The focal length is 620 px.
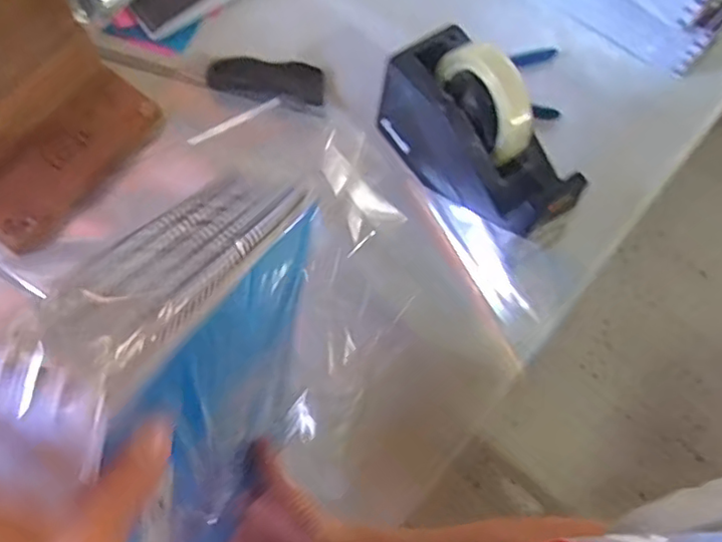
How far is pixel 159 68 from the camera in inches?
25.84

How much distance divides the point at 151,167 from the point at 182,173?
0.034 meters

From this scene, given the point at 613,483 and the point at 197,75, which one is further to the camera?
the point at 613,483

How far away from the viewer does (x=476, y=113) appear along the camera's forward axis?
0.559 metres

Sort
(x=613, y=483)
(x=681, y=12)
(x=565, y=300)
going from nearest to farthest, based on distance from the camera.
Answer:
(x=565, y=300), (x=681, y=12), (x=613, y=483)

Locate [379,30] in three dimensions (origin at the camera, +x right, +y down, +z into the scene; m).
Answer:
(0.010, -0.251, 0.718)

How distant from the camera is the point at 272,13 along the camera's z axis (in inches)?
27.77

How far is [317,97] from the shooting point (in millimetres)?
643

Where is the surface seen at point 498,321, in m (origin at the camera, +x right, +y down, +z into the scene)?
(0.114, 0.049, 0.565)

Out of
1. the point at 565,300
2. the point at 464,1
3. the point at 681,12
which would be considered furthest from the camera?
the point at 464,1

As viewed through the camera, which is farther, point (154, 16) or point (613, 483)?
point (613, 483)

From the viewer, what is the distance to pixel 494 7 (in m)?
0.784

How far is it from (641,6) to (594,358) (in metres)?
0.899

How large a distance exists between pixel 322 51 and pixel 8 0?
301 millimetres

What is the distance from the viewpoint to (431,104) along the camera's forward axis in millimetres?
567

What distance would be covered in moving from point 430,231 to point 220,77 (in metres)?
0.265

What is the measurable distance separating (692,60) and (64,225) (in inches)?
24.64

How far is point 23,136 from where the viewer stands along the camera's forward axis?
1.873 feet

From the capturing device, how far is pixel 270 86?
0.646m

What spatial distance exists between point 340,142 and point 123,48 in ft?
0.842

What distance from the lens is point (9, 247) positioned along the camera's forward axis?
553 millimetres

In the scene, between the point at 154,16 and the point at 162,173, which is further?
the point at 154,16

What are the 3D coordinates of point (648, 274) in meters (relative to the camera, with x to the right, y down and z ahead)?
(0.613, 0.024, 1.498)
